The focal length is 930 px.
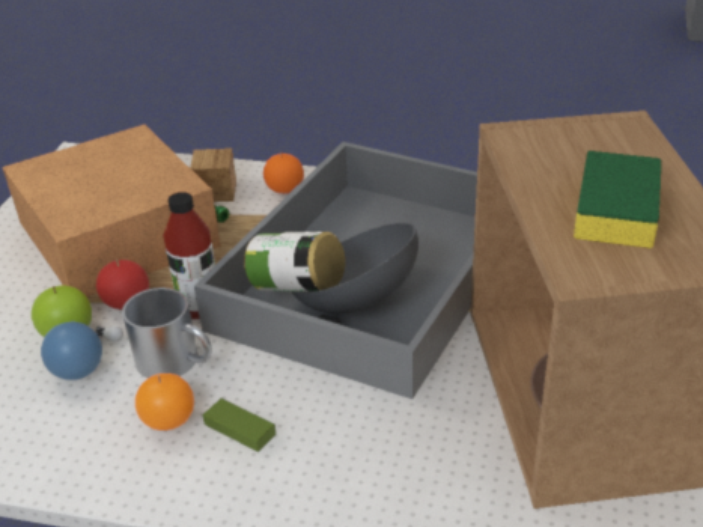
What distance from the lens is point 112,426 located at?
108.7cm

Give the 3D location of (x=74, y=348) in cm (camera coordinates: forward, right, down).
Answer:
(111.1, -32.6, 10.1)

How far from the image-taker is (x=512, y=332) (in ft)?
3.839

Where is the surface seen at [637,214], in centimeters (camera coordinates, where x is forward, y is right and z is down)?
(83.9, 26.0, -4.5)

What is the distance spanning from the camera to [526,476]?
985 mm

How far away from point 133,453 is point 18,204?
498 millimetres

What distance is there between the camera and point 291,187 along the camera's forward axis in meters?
1.454

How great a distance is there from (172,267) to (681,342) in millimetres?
640

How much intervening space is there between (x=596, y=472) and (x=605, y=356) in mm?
162

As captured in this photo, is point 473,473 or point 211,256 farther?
point 211,256

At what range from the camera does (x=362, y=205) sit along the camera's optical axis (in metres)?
1.440

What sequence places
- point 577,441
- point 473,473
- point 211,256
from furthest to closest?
point 211,256 → point 473,473 → point 577,441

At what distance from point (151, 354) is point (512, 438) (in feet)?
1.437

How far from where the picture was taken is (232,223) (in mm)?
1414

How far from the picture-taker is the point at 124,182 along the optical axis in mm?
1329

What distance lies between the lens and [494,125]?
3.451 feet

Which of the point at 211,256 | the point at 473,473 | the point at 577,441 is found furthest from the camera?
the point at 211,256

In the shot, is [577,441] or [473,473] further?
[473,473]

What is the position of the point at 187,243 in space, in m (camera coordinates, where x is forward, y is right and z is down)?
(1.164, -0.202, -0.025)

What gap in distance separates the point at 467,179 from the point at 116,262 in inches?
20.16

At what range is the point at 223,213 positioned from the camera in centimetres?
141.4

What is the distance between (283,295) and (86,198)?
0.304 meters
